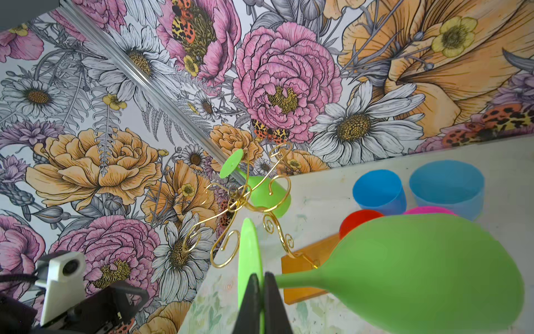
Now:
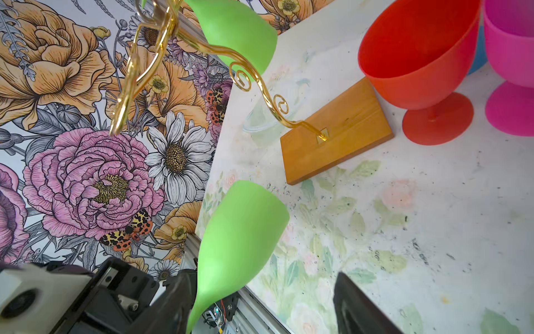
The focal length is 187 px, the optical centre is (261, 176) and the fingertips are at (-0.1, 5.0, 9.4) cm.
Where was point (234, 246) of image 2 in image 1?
out of view
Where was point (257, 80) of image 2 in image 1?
[277, 225]
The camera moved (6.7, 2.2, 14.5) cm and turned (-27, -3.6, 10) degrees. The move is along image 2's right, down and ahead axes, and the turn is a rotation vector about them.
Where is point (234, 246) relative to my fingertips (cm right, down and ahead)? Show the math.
Match in image 1: out of view, so can't triangulate
Depth ≈ 17.3 cm
Right of the camera ≈ -2.5 cm
Down from the camera ≈ 6.0 cm
Offset = (right, down, depth) − fingertips = (-2.5, 6.0, 17.3) − (-0.1, 5.0, 9.4) = (-2.4, 1.0, 7.9) cm
Between the fingers? no
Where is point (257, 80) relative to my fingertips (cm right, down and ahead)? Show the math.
Match in image 1: (277, 225)
Lens distortion: small, but non-square pixels can throw off triangulation
Depth ≈ 26.9 cm
Right of the camera ≈ -0.6 cm
Down from the camera ≈ -13.0 cm
Offset = (right, down, depth) − fingertips = (-0.6, -13.0, 26.9) − (-0.1, 5.0, 9.4) = (-0.5, -18.0, 17.5) cm
Between the fingers? no
